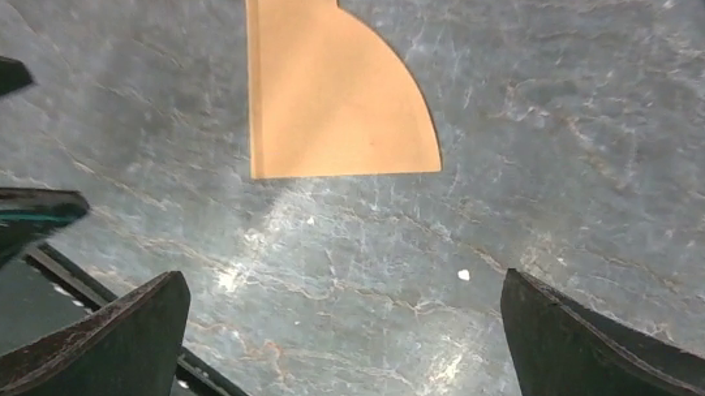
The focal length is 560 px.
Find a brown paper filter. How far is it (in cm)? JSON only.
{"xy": [339, 116], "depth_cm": 33.7}
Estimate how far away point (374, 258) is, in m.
0.342
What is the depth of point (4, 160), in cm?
39.8
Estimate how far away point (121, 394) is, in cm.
10.6
